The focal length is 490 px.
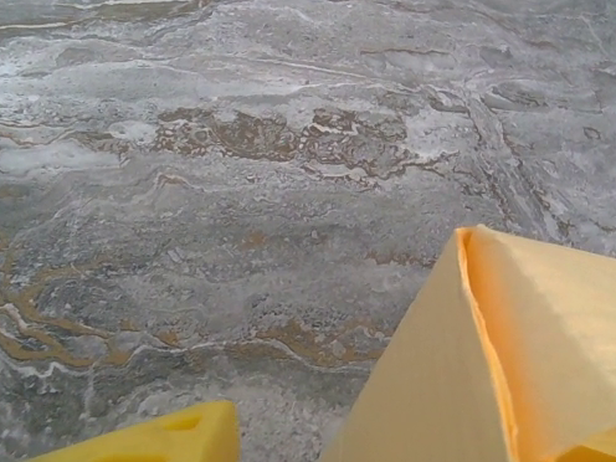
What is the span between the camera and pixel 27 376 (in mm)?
132

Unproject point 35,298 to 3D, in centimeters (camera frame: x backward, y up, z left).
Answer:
(-14.5, -2.0, 8.1)

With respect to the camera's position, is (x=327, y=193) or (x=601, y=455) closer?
(x=601, y=455)

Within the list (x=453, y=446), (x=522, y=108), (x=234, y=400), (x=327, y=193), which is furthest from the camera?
(x=522, y=108)

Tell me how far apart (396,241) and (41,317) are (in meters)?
0.130

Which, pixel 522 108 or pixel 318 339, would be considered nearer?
pixel 318 339

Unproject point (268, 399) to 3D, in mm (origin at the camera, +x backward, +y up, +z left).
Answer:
(-147, -51, 12)

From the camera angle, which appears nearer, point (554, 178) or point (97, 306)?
point (97, 306)

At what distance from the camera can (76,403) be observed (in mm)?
132

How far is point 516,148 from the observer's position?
26.5 centimetres

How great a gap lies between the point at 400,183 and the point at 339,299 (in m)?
0.072

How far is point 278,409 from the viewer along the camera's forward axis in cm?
14.7

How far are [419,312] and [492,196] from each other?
0.166 meters

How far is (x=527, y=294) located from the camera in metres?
0.067

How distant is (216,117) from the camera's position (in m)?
0.211

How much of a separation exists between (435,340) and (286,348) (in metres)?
0.088

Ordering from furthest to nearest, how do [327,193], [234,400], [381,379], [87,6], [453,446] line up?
[87,6] > [327,193] > [234,400] > [381,379] > [453,446]

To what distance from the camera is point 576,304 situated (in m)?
0.067

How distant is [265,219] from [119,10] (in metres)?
0.132

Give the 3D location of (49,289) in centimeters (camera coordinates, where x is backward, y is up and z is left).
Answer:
(-14.8, -1.8, 7.8)

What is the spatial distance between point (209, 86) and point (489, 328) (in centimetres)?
18.6

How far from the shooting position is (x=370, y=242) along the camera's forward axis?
195mm

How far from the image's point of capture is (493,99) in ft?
0.944
